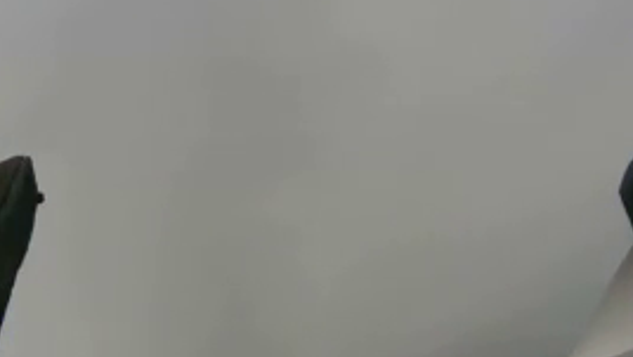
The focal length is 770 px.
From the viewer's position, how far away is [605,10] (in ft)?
0.955

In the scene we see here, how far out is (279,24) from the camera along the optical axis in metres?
0.237

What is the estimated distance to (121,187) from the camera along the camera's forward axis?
0.263 m

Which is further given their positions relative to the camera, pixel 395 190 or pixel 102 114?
pixel 395 190

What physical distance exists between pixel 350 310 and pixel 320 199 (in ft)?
0.303

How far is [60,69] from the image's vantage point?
22.1 cm

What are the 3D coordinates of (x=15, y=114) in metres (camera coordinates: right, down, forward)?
(-0.089, -0.018, 0.227)

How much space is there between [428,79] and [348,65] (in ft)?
0.115

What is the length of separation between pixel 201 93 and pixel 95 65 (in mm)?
35

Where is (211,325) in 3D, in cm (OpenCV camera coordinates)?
(-4.6, 6.6, 34.0)

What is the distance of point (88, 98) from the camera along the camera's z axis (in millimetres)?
232

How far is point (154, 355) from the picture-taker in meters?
0.343

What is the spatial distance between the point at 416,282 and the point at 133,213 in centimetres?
16.4

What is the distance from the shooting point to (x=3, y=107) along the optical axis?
22.3 cm

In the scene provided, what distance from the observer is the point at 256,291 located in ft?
1.096

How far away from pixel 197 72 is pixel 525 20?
0.387ft

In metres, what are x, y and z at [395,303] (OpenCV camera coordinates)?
(0.040, 0.064, 0.391)

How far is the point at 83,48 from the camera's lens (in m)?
0.219

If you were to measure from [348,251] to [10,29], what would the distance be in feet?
0.585
